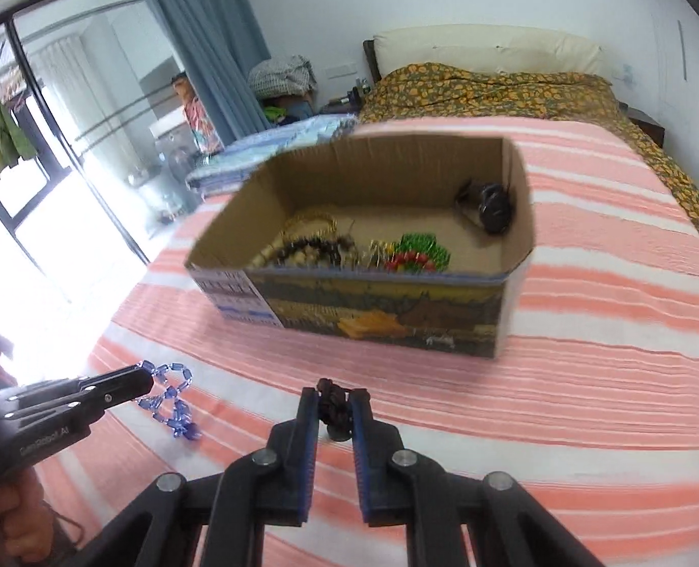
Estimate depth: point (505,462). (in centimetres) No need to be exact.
~16 centimeters
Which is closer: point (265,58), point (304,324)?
point (304,324)
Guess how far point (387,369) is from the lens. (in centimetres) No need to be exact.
~23 centimeters
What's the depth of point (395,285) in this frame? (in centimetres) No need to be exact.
~19 centimeters
